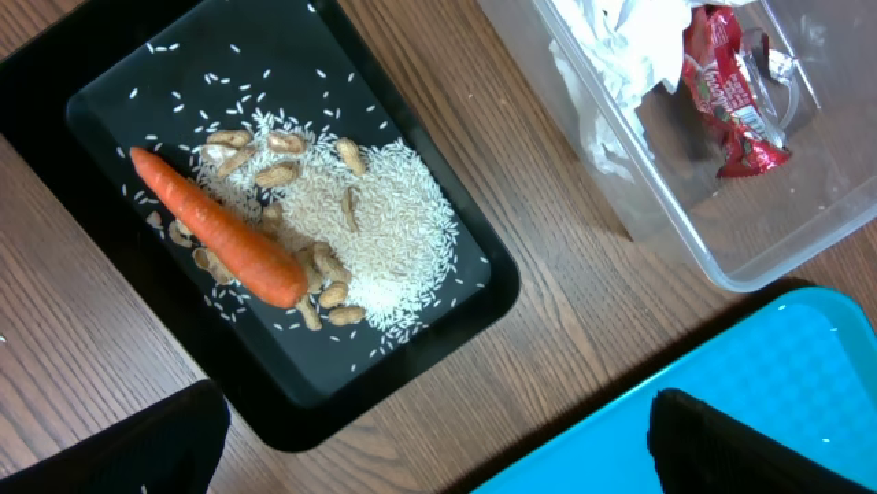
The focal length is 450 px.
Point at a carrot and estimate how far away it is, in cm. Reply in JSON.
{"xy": [269, 272], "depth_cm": 26.2}
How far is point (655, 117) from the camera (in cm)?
30.0
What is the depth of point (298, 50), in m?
0.276
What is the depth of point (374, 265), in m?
0.294
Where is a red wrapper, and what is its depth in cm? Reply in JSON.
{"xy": [714, 77], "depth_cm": 25.3}
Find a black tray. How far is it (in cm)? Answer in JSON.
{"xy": [293, 410], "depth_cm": 30.4}
